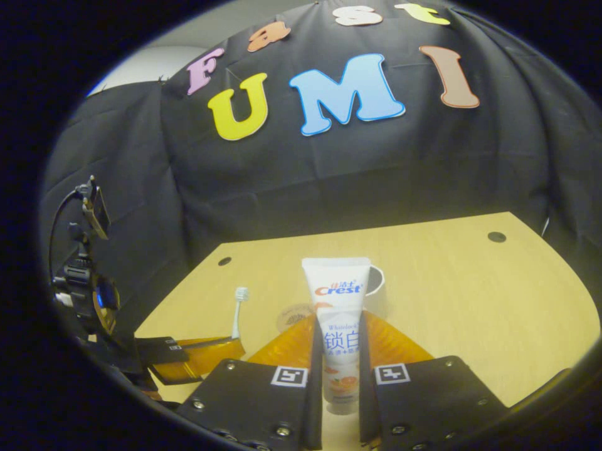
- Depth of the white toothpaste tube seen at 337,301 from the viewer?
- Roughly 12.5 cm
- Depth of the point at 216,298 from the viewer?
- Roughly 46.2 cm
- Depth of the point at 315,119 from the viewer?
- Roughly 60.0 cm
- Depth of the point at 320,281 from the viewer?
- Roughly 13.1 cm
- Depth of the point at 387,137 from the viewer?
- Roughly 51.8 cm
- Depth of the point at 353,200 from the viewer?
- Roughly 65.0 cm
